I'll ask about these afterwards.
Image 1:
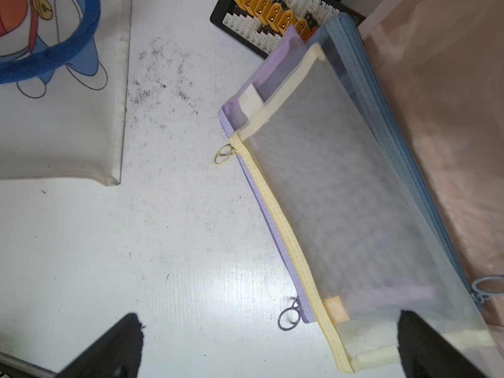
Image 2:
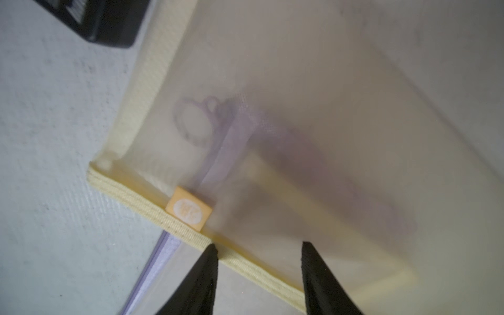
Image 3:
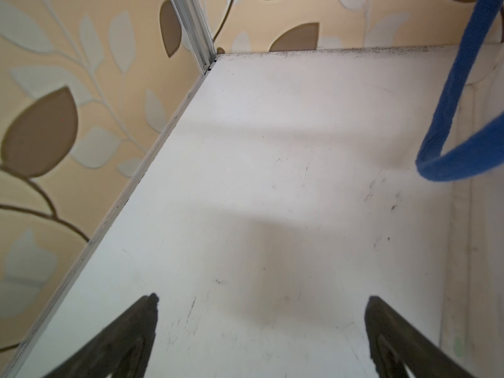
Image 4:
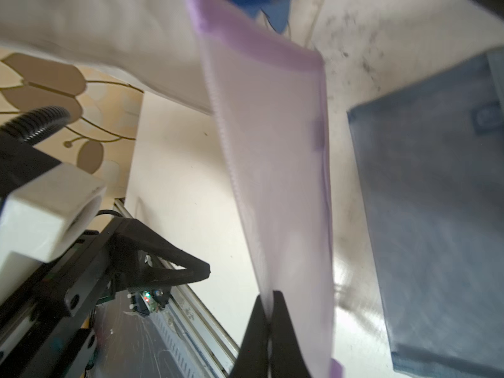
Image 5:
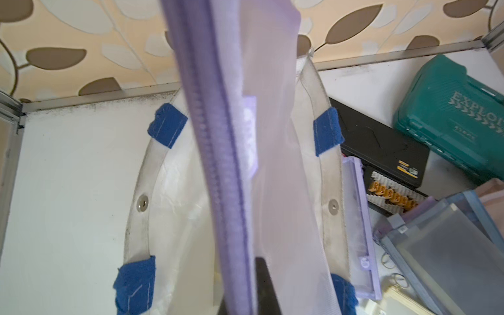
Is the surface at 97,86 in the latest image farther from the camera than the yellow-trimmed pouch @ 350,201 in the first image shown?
yes
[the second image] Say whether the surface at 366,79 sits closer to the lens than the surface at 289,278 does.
yes
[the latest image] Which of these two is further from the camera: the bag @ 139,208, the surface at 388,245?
the surface at 388,245
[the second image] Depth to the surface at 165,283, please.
approximately 5.4 inches
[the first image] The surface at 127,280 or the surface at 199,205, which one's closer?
the surface at 199,205
